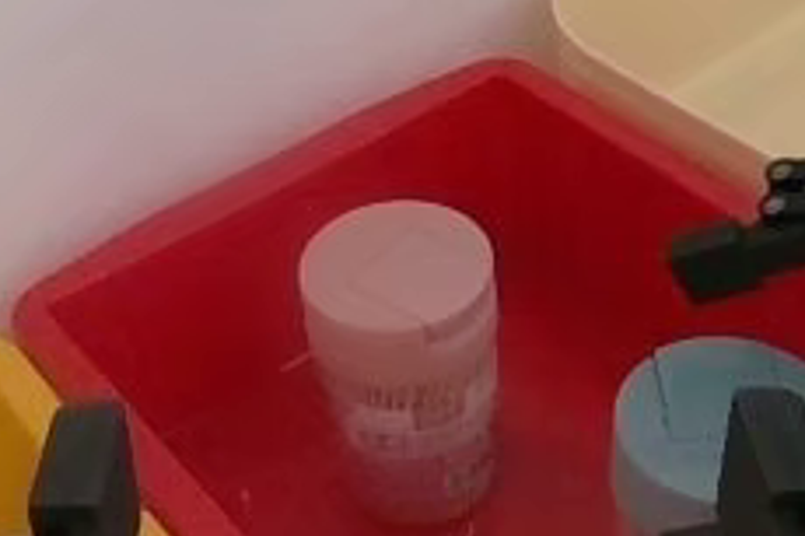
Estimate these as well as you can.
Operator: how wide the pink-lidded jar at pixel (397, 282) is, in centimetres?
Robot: The width of the pink-lidded jar at pixel (397, 282) is 4 centimetres.
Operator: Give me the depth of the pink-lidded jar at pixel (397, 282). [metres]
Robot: Seen from the camera, the pink-lidded jar at pixel (397, 282) lies at a depth of 0.34 metres.
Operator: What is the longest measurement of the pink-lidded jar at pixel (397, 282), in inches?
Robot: Lengthwise, the pink-lidded jar at pixel (397, 282) comes in at around 3 inches.
